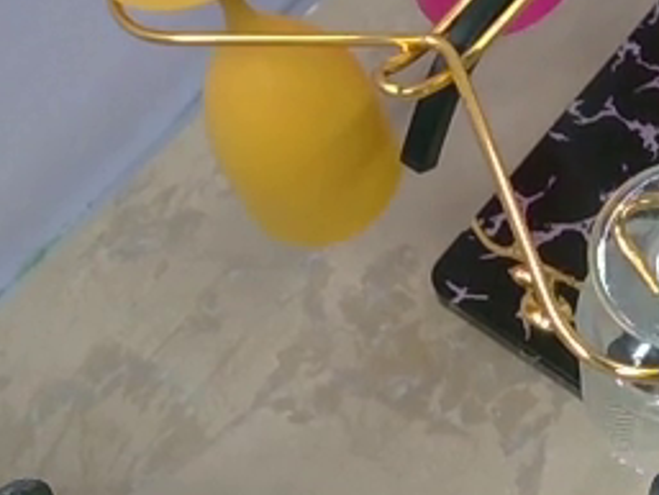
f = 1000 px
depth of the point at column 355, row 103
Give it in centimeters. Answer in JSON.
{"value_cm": 43.1}

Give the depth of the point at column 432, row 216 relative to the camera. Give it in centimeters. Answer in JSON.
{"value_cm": 60.8}

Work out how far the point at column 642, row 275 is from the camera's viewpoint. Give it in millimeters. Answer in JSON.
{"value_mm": 261}

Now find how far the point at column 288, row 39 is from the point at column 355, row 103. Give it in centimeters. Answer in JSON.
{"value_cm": 9.5}

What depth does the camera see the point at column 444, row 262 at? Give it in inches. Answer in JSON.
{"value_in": 22.5}

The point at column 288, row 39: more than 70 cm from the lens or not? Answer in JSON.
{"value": false}

